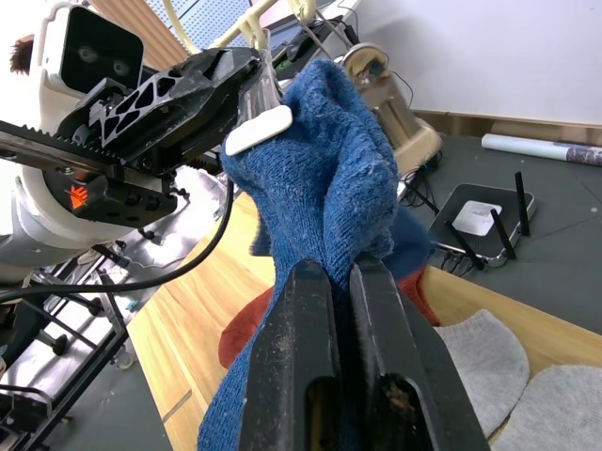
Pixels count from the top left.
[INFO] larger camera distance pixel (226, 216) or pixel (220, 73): pixel (226, 216)
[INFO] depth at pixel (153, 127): 14.2 cm
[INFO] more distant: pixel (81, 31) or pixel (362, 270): pixel (81, 31)
